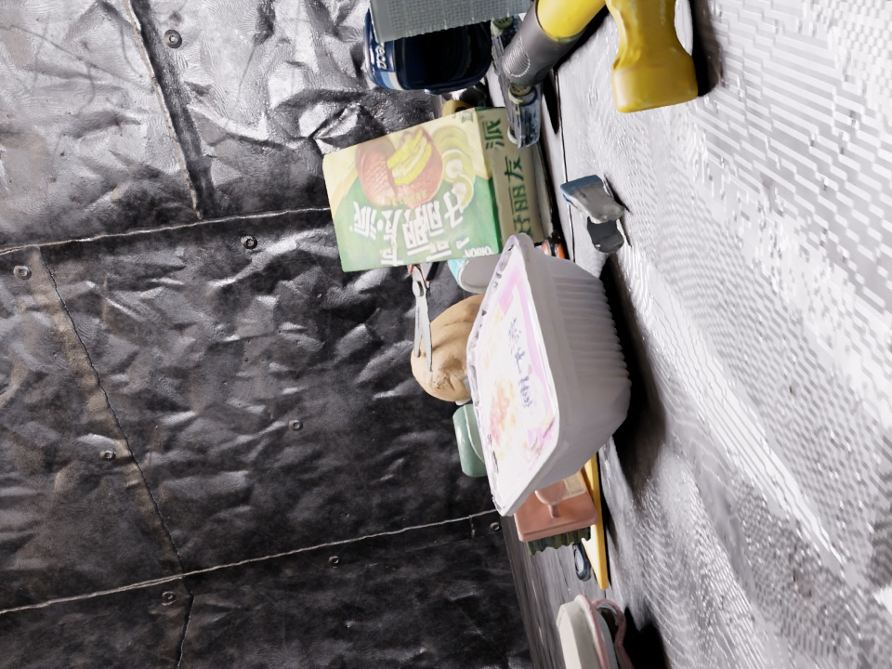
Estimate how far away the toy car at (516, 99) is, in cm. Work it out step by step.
Opposite edges: (505, 17), (531, 145)
Real size: about 9.2 cm
Apparent size = sqrt((531 - 505)^2 + (145 - 17)^2) = 131 px
Focal length: about 850 px
Depth = focal length * real size / apparent size = 850 * 9.2 / 131 = 59.7 cm
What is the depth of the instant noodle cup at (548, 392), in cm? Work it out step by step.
Opposite edges: (518, 233), (566, 478)
Real size: about 16.2 cm
Apparent size = sqrt((566 - 518)^2 + (478 - 233)^2) = 250 px
Depth = focal length * real size / apparent size = 850 * 16.2 / 250 = 55.1 cm
